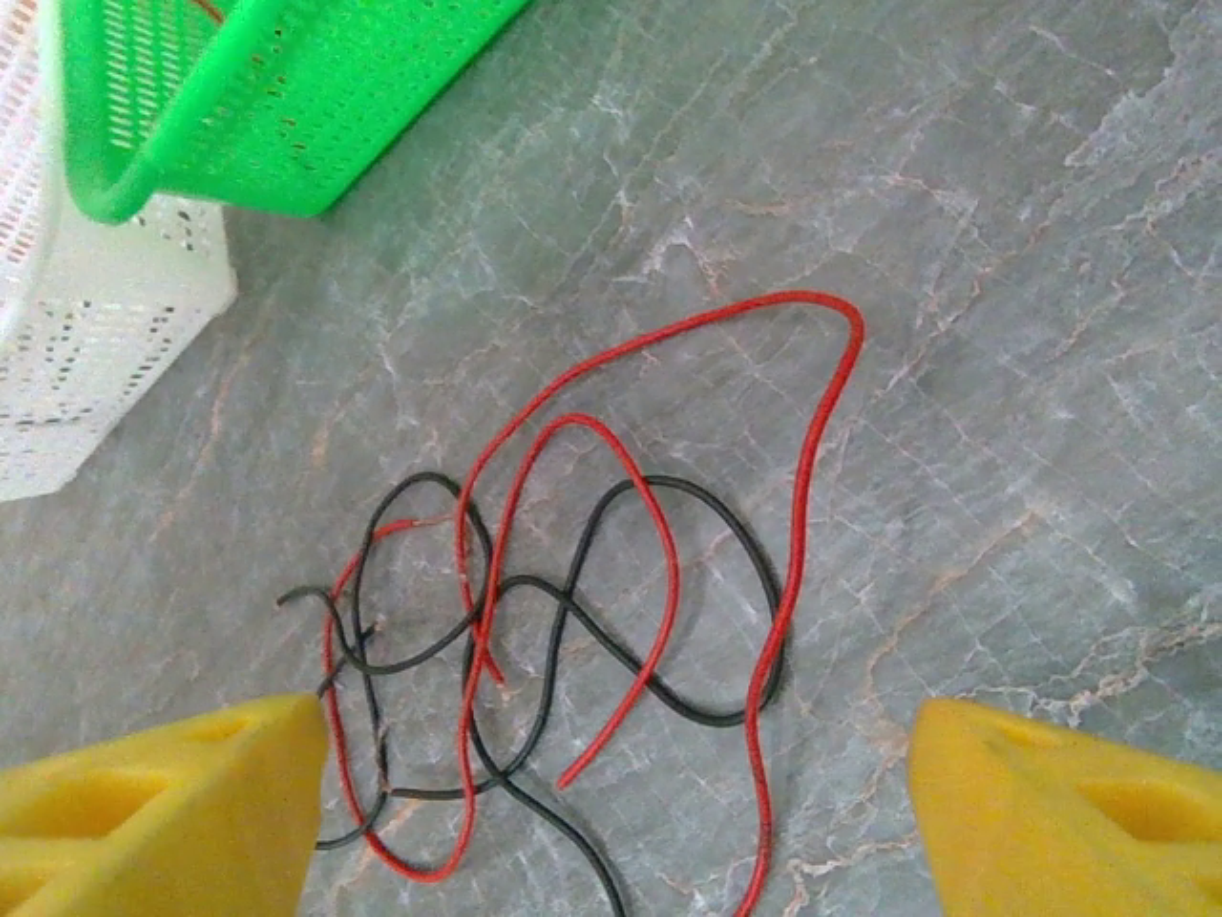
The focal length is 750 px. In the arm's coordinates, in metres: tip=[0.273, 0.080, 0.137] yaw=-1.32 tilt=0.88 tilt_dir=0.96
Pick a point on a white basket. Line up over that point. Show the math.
White basket: at (104, 304)
Spot straight below the gripper: (921, 654)
Gap right in the image ≈ -0.363 m
Gap up in the image ≈ 0.157 m
Image right, in the arm's axes = (cos(yaw), sin(yaw)) = (cos(-1.32), sin(-1.32)) = (0.248, -0.969)
Image up, in the arm's axes = (-sin(yaw), cos(yaw)) = (0.969, 0.248)
Move = gap right × image right + gap up × image up = -0.363 × (0.248, -0.969) + 0.157 × (0.969, 0.248) = (0.062, 0.391) m
Goal = tip + move = (0.273, 0.080) + (0.062, 0.391) = (0.335, 0.471) m
Distance to move = √(0.062² + 0.391²) = 0.396 m
Lined up before moving (within 0.02 m)? 0.396 ≥ 0.02, so no
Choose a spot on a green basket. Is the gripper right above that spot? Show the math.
Green basket: at (249, 104)
Spot straight below the gripper: (921, 654)
Gap right in the image ≈ -0.212 m
Gap up in the image ≈ 0.201 m
Image right, in the arm's axes = (cos(yaw), sin(yaw)) = (cos(-1.32), sin(-1.32)) = (0.248, -0.969)
Image up, in the arm's axes = (-sin(yaw), cos(yaw)) = (0.969, 0.248)
Move = gap right × image right + gap up × image up = -0.212 × (0.248, -0.969) + 0.201 × (0.969, 0.248) = (0.142, 0.255) m
Goal = tip + move = (0.273, 0.080) + (0.142, 0.255) = (0.415, 0.335) m
Distance to move = √(0.142² + 0.255²) = 0.292 m
Lined up (within 0.02 m)? 0.292 ≥ 0.02, so no
